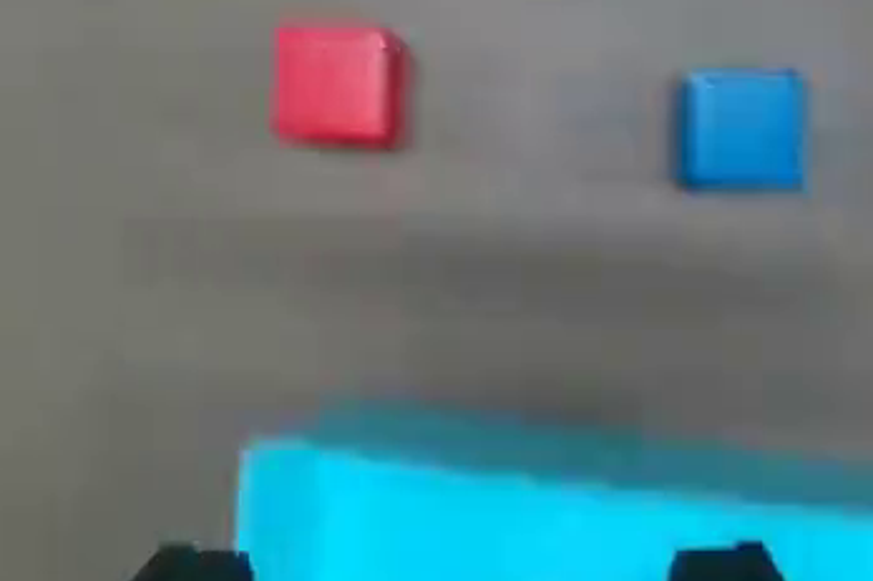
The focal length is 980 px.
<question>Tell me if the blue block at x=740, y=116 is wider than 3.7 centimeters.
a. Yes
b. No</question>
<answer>a</answer>
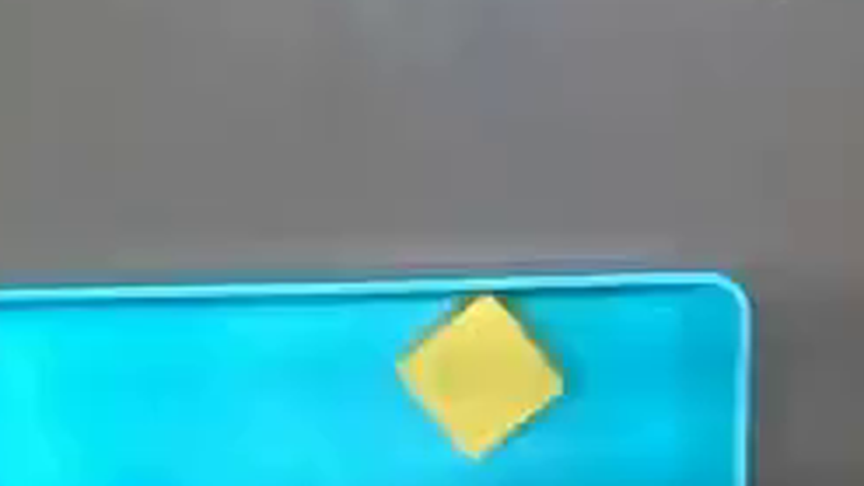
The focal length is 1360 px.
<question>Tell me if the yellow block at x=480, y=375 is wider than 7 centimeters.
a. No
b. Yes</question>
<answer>a</answer>
